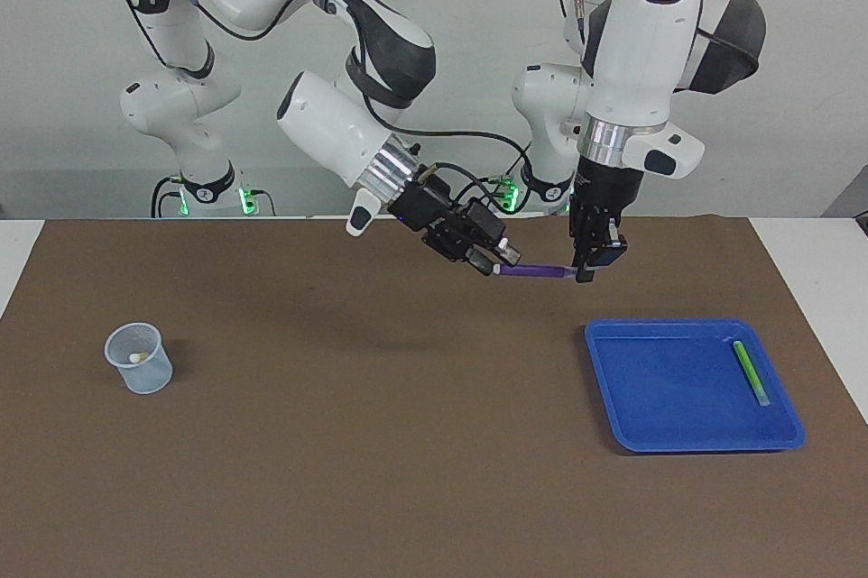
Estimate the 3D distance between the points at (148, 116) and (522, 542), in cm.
101.9
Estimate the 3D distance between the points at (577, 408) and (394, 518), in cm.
37.6
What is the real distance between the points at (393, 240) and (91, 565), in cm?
80.6
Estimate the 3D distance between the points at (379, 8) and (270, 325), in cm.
59.6
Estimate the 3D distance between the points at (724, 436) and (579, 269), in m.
0.465
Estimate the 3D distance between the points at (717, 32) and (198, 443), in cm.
89.9
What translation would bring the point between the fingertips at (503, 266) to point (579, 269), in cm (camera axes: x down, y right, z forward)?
0.4, 10.1, -0.7
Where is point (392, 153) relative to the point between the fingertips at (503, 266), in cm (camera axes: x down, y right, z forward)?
-12.7, -15.1, -8.2
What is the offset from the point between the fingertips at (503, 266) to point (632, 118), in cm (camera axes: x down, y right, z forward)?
-13.5, 9.6, -17.5
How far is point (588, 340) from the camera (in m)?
1.036
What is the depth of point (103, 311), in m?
1.080
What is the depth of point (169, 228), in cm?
121.4
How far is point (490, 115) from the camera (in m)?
1.767
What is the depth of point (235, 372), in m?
1.011
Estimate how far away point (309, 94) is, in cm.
64.3
